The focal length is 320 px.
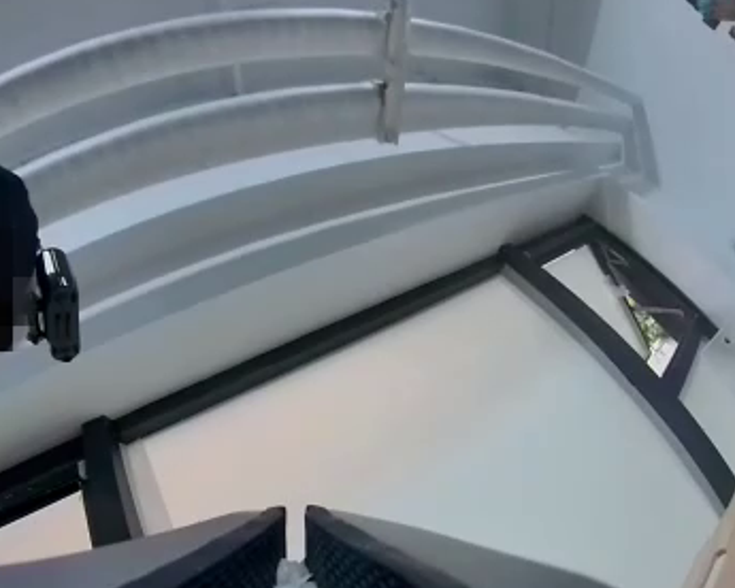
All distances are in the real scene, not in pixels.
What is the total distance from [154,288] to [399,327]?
77.5cm

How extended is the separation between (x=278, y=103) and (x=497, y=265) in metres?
1.031

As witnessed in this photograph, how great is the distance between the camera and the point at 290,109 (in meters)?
0.726

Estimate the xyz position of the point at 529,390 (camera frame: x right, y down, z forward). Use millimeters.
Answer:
(538, 298, 997)

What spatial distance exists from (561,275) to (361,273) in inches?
46.32

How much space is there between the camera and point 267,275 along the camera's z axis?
0.721 meters

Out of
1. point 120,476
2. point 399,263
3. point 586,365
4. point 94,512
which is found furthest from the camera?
point 586,365

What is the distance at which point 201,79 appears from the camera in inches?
23.35

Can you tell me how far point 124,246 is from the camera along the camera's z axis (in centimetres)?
66.0

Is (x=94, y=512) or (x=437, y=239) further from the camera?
(x=437, y=239)

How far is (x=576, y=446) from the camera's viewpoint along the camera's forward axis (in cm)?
87.3

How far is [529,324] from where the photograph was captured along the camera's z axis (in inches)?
47.47

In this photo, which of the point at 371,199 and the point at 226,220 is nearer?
the point at 226,220

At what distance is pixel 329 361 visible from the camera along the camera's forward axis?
0.977 m

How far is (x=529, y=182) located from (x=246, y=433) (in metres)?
1.411

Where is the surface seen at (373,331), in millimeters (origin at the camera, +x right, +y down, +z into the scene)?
(23, 123, 1069)

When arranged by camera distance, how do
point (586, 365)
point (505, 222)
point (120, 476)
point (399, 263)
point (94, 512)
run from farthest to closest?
point (505, 222)
point (586, 365)
point (399, 263)
point (120, 476)
point (94, 512)

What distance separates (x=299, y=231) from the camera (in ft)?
2.941

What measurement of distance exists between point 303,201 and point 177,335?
0.527 meters

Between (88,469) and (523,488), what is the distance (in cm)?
115.4

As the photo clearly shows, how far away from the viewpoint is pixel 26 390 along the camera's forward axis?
1.449ft

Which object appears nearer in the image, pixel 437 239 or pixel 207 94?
pixel 207 94

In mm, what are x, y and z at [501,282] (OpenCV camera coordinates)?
(566, -58, 1361)
